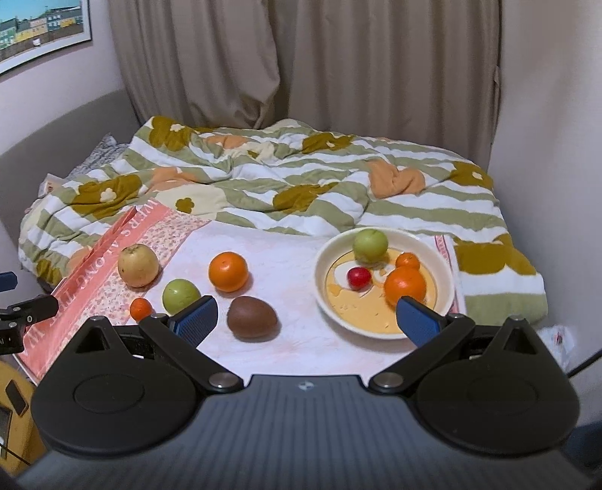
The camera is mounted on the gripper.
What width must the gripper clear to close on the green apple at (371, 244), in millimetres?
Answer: 51
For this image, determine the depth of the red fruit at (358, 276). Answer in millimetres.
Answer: 374
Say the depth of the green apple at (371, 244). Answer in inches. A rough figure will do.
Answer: 16
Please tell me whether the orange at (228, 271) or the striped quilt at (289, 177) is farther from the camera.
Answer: striped quilt
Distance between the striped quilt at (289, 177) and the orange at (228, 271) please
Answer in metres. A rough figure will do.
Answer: 0.70
